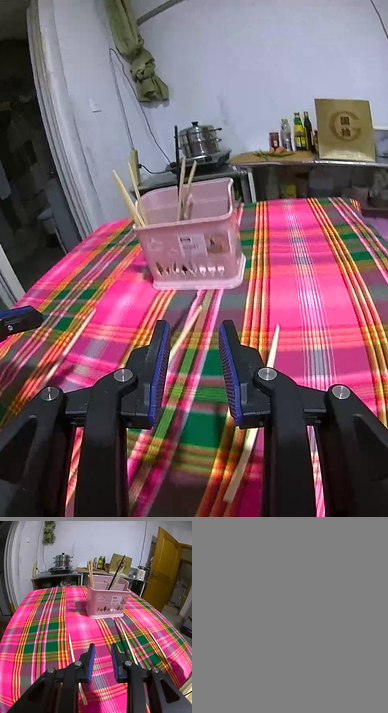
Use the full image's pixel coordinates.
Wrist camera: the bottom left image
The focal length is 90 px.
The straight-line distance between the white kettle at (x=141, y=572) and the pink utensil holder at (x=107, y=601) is 127cm.
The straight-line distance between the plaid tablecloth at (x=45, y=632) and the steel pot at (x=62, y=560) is 123cm.
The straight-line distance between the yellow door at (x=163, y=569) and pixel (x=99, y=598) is 177cm.
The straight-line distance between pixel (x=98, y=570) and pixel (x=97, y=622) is 117cm.
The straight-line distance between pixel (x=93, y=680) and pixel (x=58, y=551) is 178cm.
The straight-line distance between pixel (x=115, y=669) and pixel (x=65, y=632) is 22cm.
